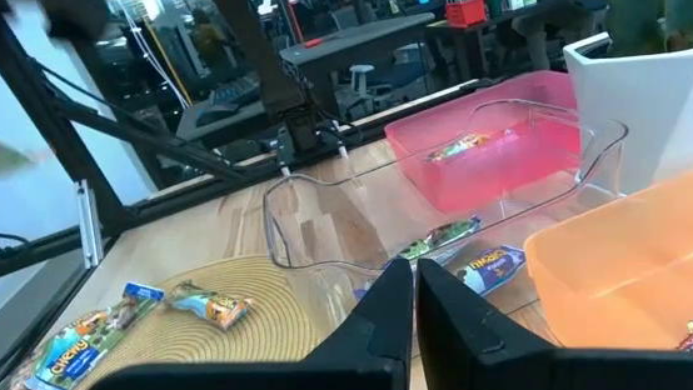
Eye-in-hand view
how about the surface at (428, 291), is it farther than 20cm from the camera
No.
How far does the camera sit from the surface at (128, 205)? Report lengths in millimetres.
Roughly 798mm.
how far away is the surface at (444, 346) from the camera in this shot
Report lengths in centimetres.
Roughly 7.2cm.
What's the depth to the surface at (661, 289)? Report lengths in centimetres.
Roughly 26.8cm.
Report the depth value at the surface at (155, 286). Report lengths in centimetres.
Roughly 52.0cm.
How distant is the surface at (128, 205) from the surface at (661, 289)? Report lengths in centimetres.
Roughly 82.9cm.
